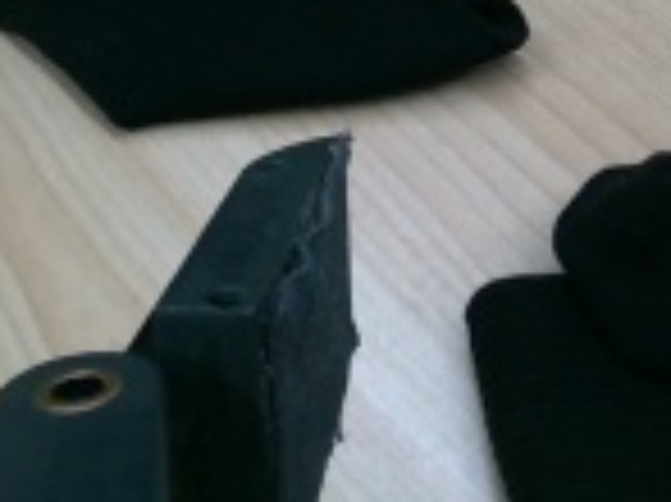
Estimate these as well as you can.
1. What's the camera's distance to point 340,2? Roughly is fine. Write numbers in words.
two hundred eighty-seven millimetres
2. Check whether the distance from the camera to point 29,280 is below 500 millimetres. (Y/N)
Y
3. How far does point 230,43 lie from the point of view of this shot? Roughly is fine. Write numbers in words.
two hundred eighty-four millimetres
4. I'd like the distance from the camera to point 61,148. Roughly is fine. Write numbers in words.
two hundred seventy-two millimetres
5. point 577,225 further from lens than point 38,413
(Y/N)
Y
